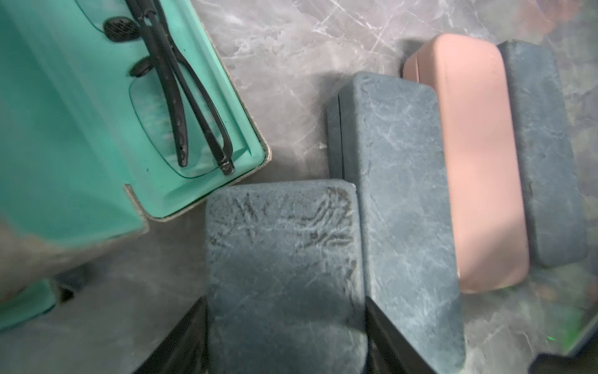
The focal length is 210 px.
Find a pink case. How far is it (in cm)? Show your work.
Pixel: (457, 64)
Opposite edges: (443, 34), (511, 284)
Size in the image = √((511 - 443)² + (284 - 34)²) = 259 px
Physical size ≈ 16.5 cm
Distance = focal length × physical size / size in the image = 210 × 16.5 / 259 = 13.4 cm
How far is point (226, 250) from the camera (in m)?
0.086
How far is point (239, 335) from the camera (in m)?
0.082
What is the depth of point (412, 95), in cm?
12.7
